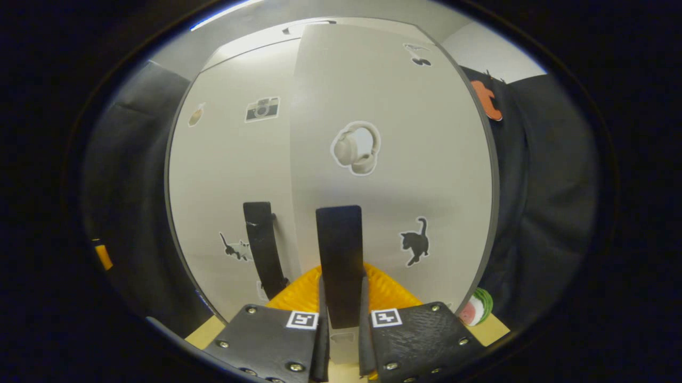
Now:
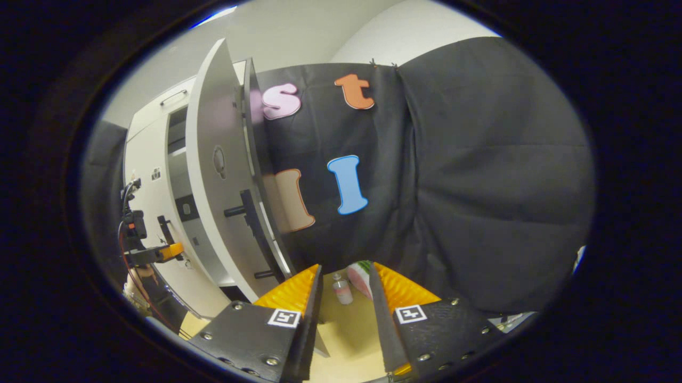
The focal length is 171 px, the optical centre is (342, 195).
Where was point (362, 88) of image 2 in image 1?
[490, 98]
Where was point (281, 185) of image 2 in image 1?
hidden
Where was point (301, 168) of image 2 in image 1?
hidden
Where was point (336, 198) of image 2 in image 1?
hidden
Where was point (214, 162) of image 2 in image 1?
moved
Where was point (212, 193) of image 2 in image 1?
moved
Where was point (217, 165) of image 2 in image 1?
moved
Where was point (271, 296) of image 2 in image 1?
on the gripper
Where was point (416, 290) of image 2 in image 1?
on the gripper
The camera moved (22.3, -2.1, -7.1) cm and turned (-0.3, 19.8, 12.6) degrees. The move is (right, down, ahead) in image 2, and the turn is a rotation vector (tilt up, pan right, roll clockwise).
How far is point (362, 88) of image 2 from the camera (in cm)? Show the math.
Match in image 1: (490, 98)
Lens distortion: too large to triangulate
Estimated depth ≈ 57.1 cm
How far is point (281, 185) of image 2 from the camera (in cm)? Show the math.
Match in image 1: hidden, so can't triangulate
Estimated depth ≈ 51.9 cm
